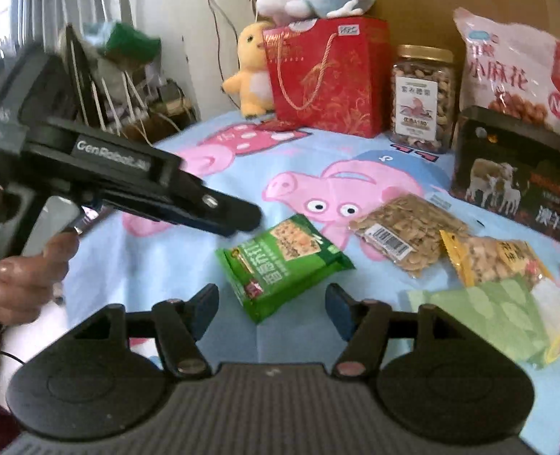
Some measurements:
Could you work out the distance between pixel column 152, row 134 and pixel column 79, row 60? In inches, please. The estimated distance from pixel column 79, row 60 to pixel column 152, row 134 is 14.0 in.
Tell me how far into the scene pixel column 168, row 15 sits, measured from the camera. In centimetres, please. The z-distance from the camera to pixel column 168, row 15 is 56.5 cm.
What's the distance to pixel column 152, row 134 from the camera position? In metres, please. From where the picture was taken, pixel column 152, row 134 is about 0.672 m away.
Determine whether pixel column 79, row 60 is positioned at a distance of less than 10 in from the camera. No.
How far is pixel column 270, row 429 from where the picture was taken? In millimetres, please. Relative to the camera, pixel column 270, row 429 sits at a depth of 39 mm.
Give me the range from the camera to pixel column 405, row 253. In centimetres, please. Pixel column 405, row 253 has a depth from the camera of 17.3 cm.
